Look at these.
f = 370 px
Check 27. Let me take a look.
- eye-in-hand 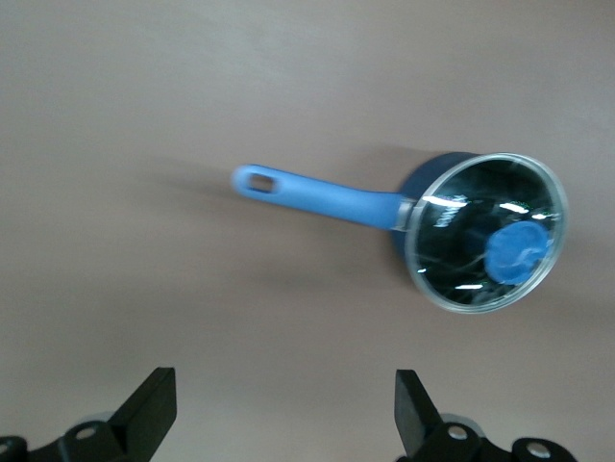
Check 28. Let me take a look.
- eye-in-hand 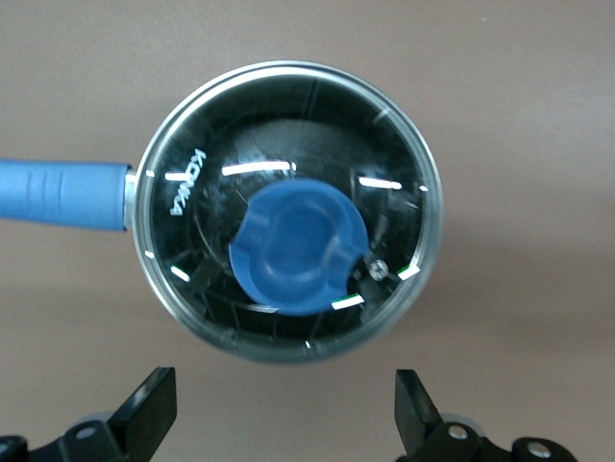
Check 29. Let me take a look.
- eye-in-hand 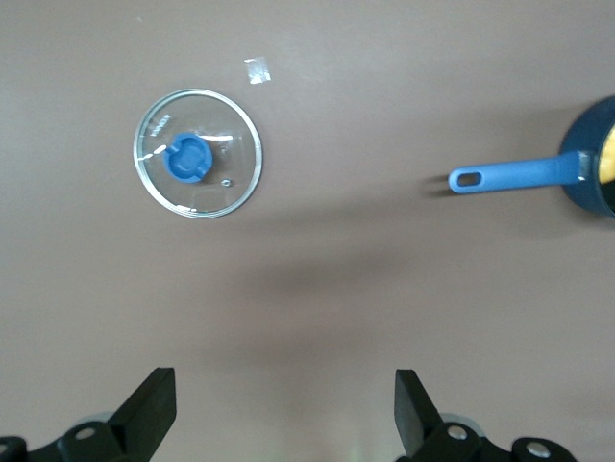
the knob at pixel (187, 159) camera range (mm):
461
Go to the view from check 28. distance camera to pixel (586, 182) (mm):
309
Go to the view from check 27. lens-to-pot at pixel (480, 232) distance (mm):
357
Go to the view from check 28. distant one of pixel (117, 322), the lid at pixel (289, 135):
pixel (117, 322)
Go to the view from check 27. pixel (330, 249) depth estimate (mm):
455
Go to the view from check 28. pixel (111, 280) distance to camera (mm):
294
